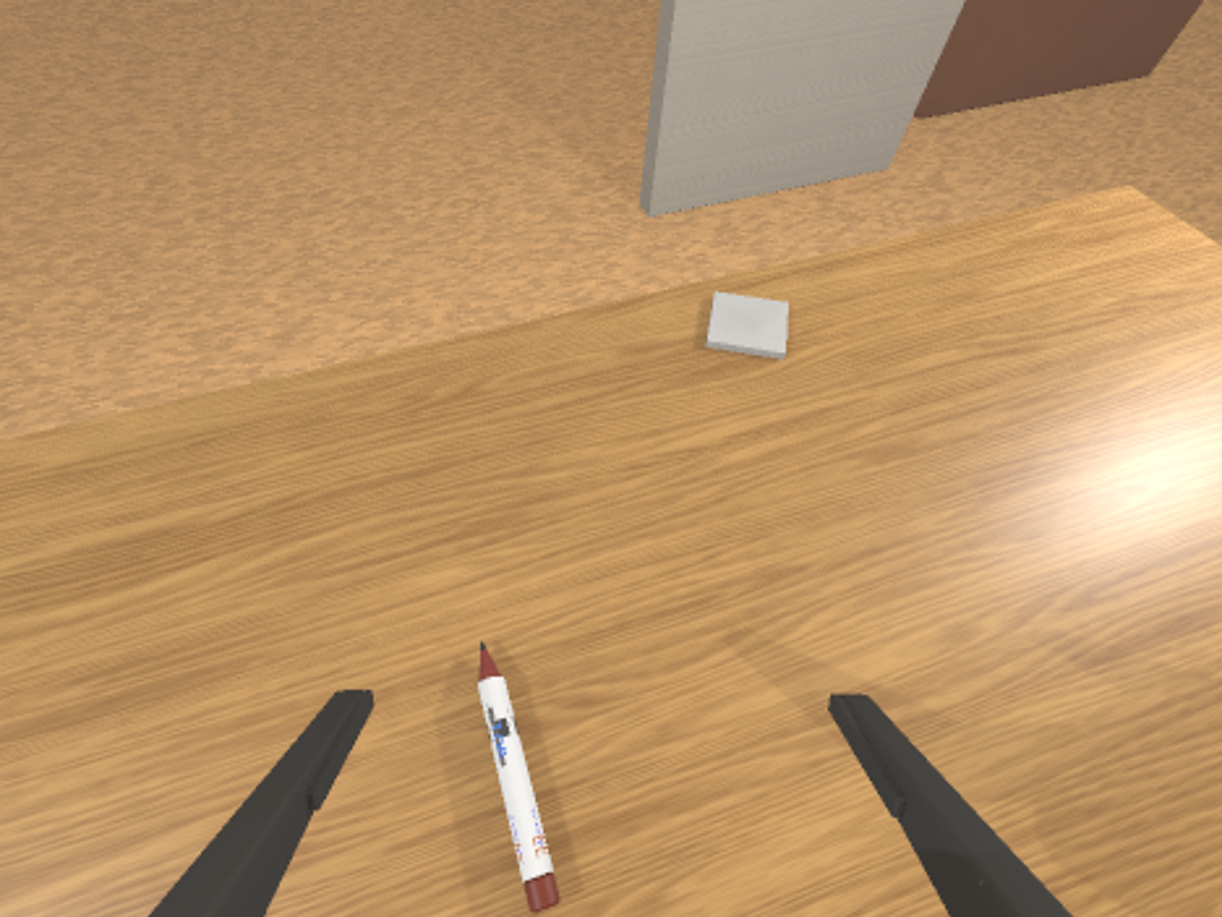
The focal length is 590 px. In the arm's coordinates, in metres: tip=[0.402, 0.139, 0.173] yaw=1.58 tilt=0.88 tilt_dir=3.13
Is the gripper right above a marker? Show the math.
Marker: pixel (515, 790)
Where the gripper would land if lowered straight down: (586, 768)
Error right in the image ≈ -0.027 m
Error up in the image ≈ -0.009 m
Image right, in the arm's axes = (cos(yaw), sin(yaw)) = (cos(1.58), sin(1.58)) = (-0.009, 1.000)
Image up, in the arm's axes = (-sin(yaw), cos(yaw)) = (-1.000, -0.009)
Move = error right × image right + error up × image up = -0.027 × (-0.009, 1.000) + (-0.009) × (-1.000, -0.009) = (0.009, -0.027) m
New position = tip + move = (0.402, 0.139) + (0.009, -0.027) = (0.411, 0.112) m
Length of the move = √(0.009² + (-0.027)²) = 0.028 m
Lined up (within 0.02 m)? 0.028 ≥ 0.02, so no
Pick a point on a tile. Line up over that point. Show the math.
Tile: pixel (748, 325)
Where the gripper would land if lowered straight down: (586, 768)
Error right in the image ≈ 0.100 m
Error up in the image ≈ 0.254 m
Image right, in the arm's axes = (cos(yaw), sin(yaw)) = (cos(1.58), sin(1.58)) = (-0.009, 1.000)
Image up, in the arm's axes = (-sin(yaw), cos(yaw)) = (-1.000, -0.009)
Move = error right × image right + error up × image up = 0.100 × (-0.009, 1.000) + 0.254 × (-1.000, -0.009) = (-0.255, 0.098) m
New position = tip + move = (0.402, 0.139) + (-0.255, 0.098) = (0.147, 0.237) m
Length of the move = √((-0.255)² + 0.098²) = 0.273 m
Lined up before moving (within 0.02 m)? 0.273 ≥ 0.02, so no
